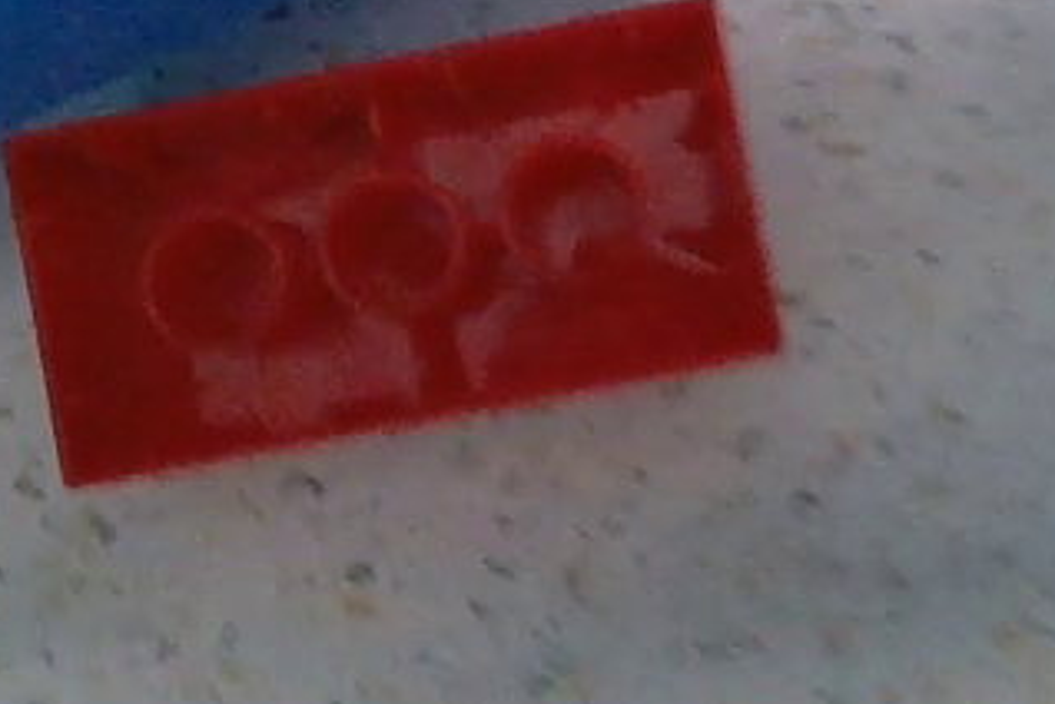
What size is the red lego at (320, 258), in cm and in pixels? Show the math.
Real span ≈ 6.3 cm
Opposite edges: (34, 316), (747, 173)
Span in pixels = sqrt((747 - 34)^2 + (316 - 173)^2) = 727 px
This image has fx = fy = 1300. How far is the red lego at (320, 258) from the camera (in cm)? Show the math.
Depth = focal length * real span / span in pixels = 1300 * 6.3 / 727 = 11.3 cm
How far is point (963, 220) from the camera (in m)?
0.13
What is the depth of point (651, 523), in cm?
13.3
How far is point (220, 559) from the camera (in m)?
0.13
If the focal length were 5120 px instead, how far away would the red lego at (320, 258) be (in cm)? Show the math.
Depth = focal length * real span / span in pixels = 5120 * 6.3 / 727 = 44.4 cm
